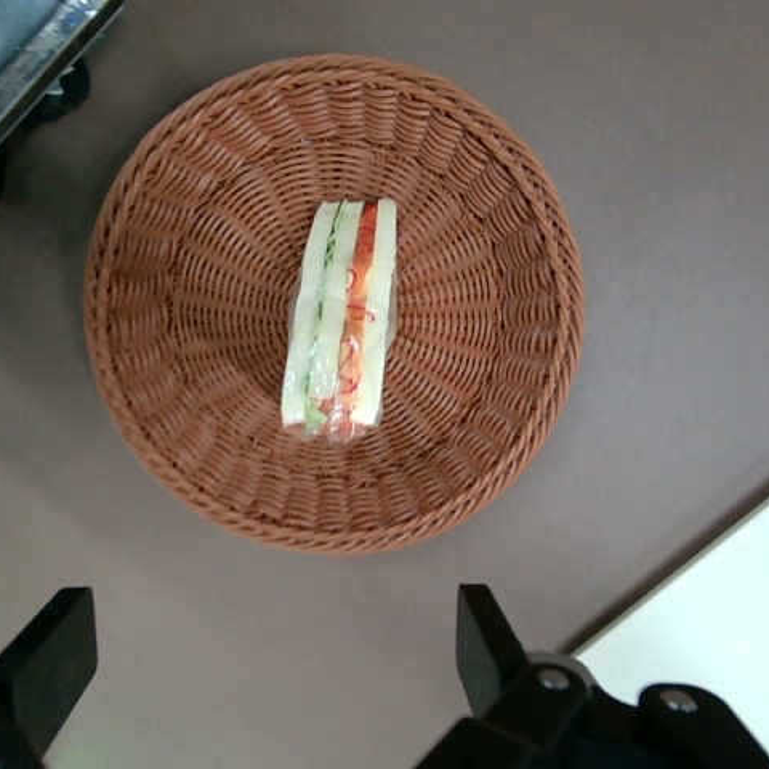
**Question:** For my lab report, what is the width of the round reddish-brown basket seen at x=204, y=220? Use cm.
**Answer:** 29.0cm

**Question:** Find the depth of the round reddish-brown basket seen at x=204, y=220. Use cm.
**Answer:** 39.2cm

